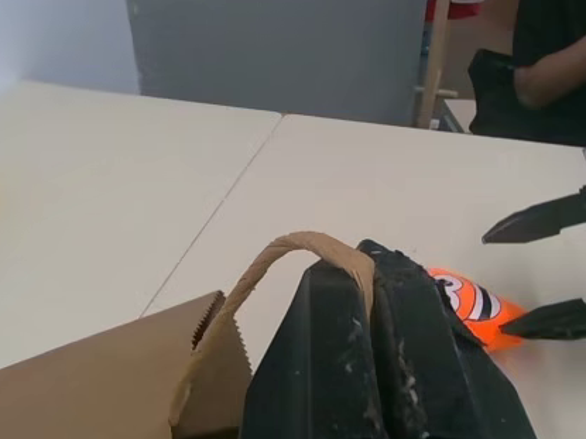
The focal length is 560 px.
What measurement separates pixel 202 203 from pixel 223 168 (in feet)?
0.217

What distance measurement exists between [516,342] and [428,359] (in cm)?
31.7

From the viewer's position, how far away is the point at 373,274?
0.078 meters

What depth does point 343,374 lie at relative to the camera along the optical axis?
6.1 cm

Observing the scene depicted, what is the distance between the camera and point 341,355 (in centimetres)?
6.3

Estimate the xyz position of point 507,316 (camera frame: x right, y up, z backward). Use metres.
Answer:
(0.132, -0.060, -0.339)

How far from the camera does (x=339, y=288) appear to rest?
74mm

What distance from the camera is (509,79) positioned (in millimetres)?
1115

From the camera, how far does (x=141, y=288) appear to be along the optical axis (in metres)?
0.427

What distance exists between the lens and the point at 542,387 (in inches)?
13.40

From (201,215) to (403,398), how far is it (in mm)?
457

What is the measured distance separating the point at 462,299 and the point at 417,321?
29.1 cm

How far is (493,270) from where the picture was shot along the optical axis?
0.424 metres

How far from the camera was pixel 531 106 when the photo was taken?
3.544 feet

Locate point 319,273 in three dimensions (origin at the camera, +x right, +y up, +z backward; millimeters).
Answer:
(4, -8, -78)

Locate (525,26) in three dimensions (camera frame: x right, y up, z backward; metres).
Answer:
(0.438, 0.364, -1.033)
